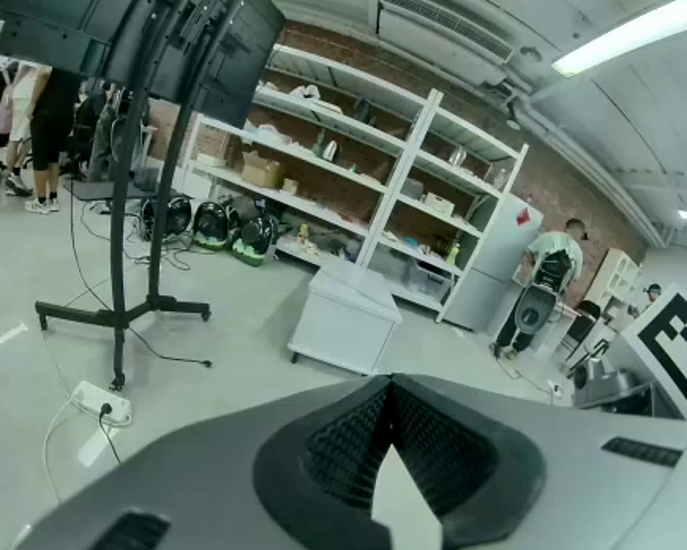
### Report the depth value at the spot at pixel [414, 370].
1.59 meters

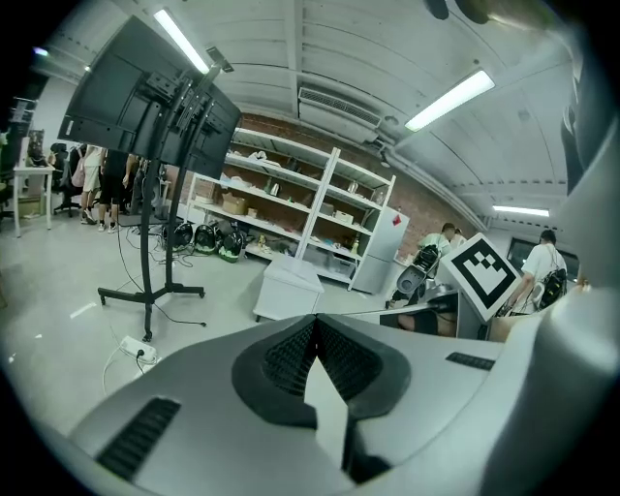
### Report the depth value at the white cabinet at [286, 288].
1.13 meters

